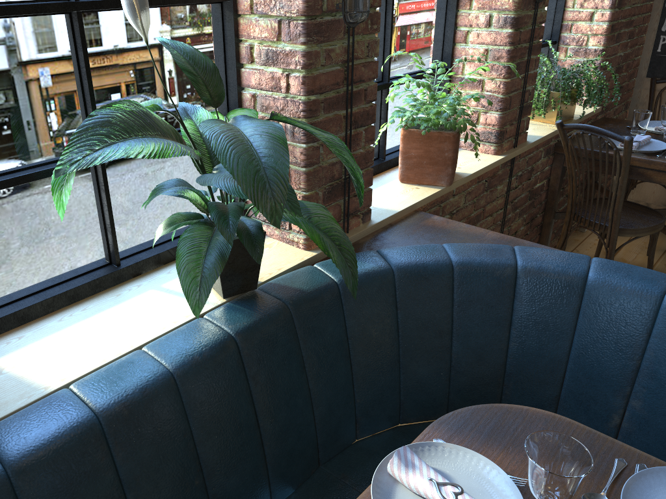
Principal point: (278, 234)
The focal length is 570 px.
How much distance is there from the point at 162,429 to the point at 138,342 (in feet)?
0.69

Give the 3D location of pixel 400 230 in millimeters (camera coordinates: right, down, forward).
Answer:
(393, -14, 1839)

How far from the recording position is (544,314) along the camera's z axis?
1.53 meters

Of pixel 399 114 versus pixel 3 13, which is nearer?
pixel 3 13

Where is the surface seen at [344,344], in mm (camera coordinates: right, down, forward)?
(173, 286, 1498)

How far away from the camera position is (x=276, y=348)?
134cm

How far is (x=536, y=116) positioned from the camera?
295 cm

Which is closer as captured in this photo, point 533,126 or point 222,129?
point 222,129

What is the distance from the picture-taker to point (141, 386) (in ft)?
3.68

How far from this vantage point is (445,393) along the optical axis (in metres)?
1.63

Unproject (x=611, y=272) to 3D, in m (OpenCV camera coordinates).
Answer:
(0.86, 0.10, 1.48)

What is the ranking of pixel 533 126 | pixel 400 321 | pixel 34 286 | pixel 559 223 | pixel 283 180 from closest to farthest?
pixel 283 180
pixel 34 286
pixel 400 321
pixel 533 126
pixel 559 223

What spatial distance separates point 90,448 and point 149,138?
580 mm

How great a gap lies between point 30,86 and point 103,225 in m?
0.39

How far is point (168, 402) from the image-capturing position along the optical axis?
115cm

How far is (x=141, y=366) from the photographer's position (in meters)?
1.18

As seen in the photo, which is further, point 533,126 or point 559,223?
point 559,223

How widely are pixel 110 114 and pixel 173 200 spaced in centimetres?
57

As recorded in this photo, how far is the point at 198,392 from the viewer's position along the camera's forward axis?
1197 millimetres

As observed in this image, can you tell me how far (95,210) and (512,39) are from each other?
5.70 feet

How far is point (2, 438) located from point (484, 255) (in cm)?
124

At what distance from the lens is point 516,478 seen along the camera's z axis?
1.09 meters

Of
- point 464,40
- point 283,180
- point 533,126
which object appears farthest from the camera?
point 533,126
